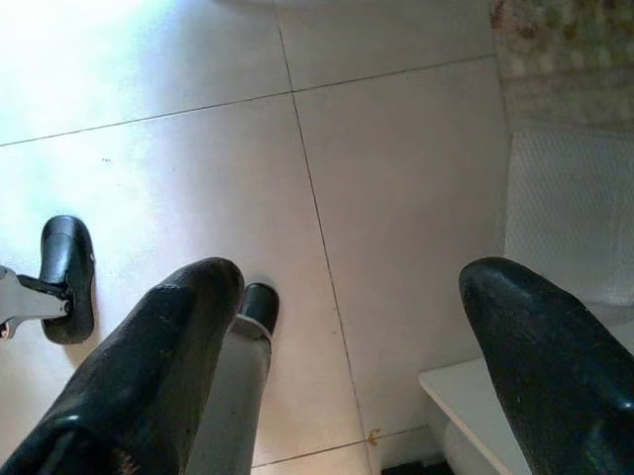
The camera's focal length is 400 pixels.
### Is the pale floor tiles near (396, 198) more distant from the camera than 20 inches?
Yes

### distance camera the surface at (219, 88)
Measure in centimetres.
About 61 centimetres

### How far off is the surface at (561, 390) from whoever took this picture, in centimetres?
About 6 centimetres

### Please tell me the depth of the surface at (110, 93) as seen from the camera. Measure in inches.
About 24 inches

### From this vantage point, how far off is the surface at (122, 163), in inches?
About 24 inches

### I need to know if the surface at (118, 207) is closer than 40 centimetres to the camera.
No

